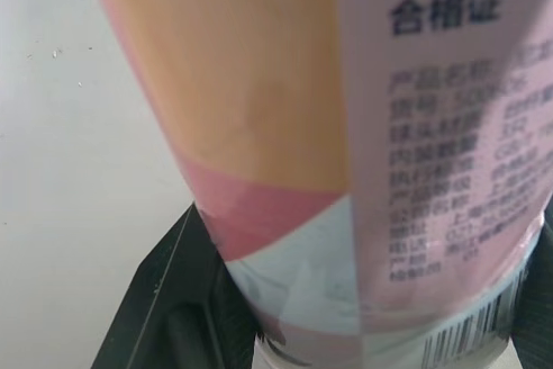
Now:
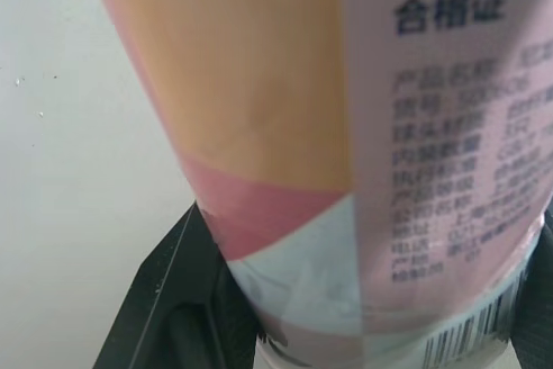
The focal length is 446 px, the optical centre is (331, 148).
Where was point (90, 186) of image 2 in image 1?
[113, 170]
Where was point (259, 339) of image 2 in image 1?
on the gripper
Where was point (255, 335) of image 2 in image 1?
on the gripper
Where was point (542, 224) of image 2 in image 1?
on the gripper
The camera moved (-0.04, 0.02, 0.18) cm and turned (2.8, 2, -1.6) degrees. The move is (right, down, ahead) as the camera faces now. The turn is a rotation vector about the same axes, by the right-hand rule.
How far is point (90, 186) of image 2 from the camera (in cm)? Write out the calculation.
In image 1: (113, 170)
Lens distortion: small
Without the rotation = (113, 170) rotated by (-2.8, -2, 1.6) degrees = (92, 186)
Shift in x = 92 - 90 = 2 px, too small to triangulate
Depth by eye ≈ 12.4 cm
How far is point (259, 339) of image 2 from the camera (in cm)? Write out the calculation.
In image 1: it moves with the camera, so can't triangulate
Depth by eye ≈ 7.3 cm
